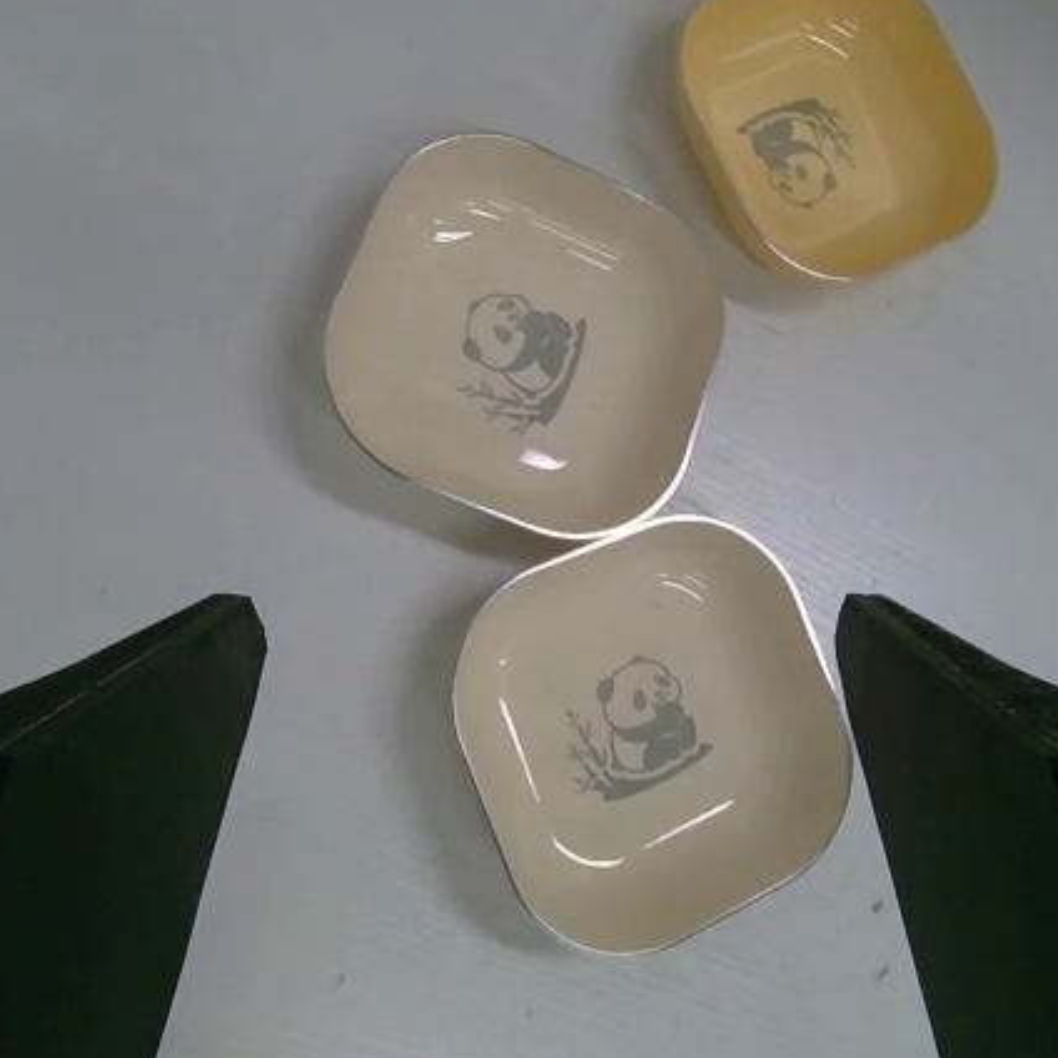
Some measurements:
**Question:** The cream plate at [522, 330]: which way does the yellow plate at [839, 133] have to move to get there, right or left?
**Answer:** left

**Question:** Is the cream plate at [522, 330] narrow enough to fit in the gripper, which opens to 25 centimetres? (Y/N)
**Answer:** Y

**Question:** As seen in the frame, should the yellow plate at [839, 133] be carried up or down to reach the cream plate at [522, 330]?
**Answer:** down

